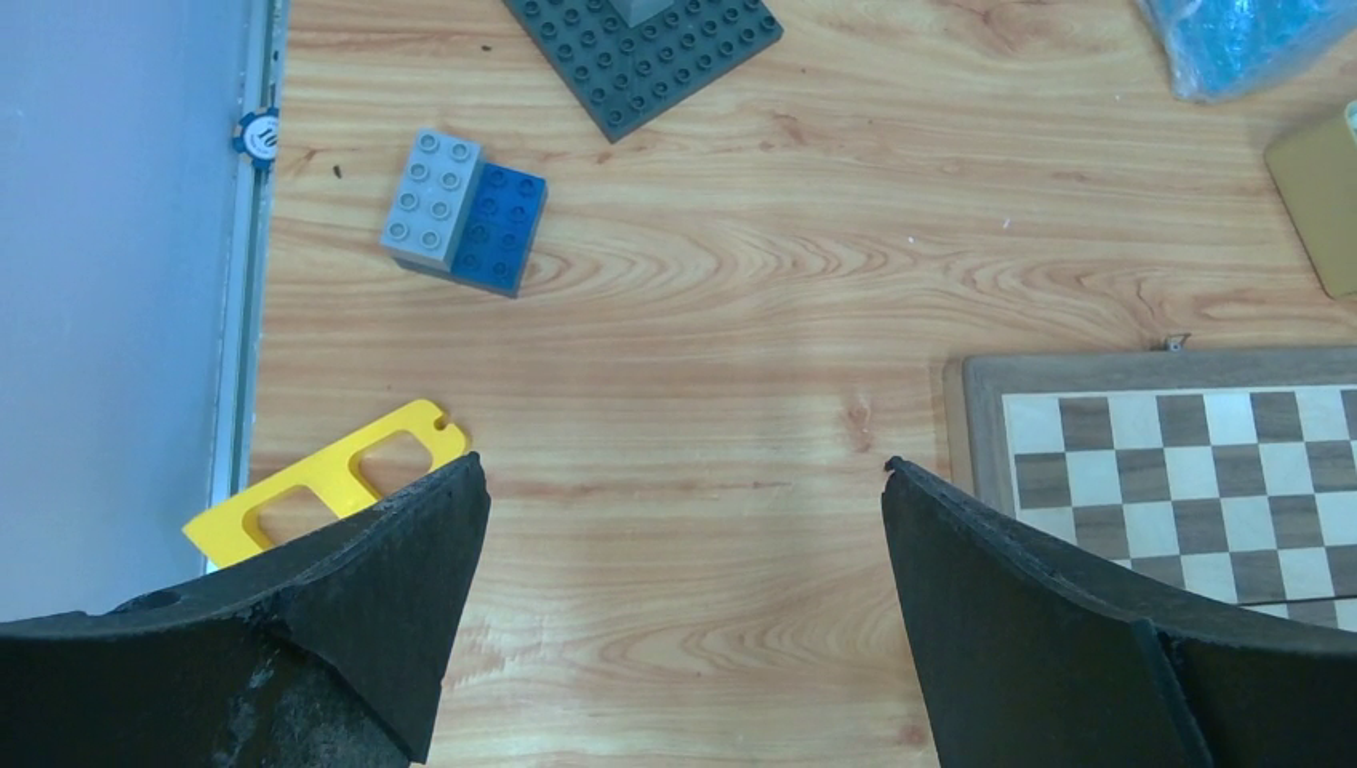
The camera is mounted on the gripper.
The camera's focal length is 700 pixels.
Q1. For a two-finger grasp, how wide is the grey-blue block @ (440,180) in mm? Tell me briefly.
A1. Around 36 mm, I'd say.

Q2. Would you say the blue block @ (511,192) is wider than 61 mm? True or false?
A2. false

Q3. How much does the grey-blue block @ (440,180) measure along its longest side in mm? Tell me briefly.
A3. Somewhere around 66 mm.

